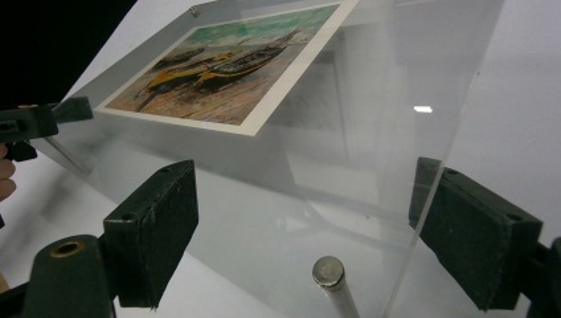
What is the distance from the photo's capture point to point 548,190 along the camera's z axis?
0.362ft

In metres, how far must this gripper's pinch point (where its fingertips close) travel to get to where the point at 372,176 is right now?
0.052

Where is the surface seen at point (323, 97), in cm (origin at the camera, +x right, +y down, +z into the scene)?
(2.9, -4.0, 19.0)

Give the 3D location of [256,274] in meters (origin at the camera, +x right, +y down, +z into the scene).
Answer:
(-0.013, 0.062, 0.152)

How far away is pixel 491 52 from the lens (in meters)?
0.148

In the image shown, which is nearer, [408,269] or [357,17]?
[408,269]

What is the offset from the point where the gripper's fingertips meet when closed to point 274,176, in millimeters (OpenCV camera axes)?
(-12, 5, 66)

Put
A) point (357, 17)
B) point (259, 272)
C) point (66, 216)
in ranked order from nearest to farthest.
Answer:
point (259, 272) → point (357, 17) → point (66, 216)

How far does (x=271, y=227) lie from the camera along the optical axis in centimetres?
16.2

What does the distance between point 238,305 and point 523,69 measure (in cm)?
18.2

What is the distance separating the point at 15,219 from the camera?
0.343m

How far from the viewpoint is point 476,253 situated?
7.2 centimetres

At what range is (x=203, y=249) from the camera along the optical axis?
17.7 centimetres

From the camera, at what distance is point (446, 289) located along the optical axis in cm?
11.1

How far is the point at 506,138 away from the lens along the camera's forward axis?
0.413ft

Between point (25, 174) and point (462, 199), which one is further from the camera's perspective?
point (25, 174)

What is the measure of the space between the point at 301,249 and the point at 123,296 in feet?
0.314

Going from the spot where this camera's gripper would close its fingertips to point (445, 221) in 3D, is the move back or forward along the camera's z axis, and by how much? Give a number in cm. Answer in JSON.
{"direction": "back", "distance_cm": 2.9}

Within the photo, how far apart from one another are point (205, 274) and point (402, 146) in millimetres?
131

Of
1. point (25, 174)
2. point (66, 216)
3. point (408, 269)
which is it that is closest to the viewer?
point (408, 269)

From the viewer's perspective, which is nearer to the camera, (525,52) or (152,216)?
(152,216)

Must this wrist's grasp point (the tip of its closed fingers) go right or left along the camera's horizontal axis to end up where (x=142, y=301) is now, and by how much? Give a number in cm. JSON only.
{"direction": "left", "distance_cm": 4.0}

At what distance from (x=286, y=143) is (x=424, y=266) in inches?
4.07

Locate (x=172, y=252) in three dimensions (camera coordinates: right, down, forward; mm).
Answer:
(-29, 25, 76)

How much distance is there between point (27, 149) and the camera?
277 millimetres

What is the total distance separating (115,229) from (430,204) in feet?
0.281

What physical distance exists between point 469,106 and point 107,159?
31.1 cm
